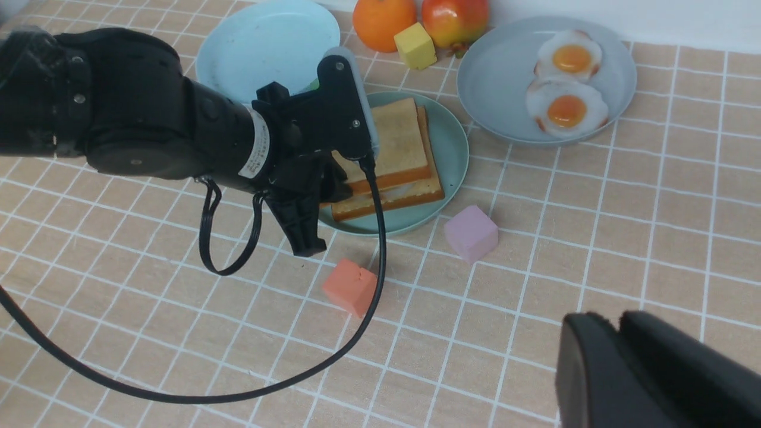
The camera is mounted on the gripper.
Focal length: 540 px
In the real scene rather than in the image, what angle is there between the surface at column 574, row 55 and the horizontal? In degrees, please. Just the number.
5

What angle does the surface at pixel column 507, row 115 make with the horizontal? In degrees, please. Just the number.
1

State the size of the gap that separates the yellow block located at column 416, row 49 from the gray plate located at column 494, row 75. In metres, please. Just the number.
0.036

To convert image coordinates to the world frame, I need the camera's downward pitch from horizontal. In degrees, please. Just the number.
56

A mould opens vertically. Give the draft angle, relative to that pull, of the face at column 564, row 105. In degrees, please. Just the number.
85

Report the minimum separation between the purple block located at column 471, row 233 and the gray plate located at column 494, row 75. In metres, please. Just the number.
0.103

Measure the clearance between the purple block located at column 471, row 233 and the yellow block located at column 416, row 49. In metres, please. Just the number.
0.225

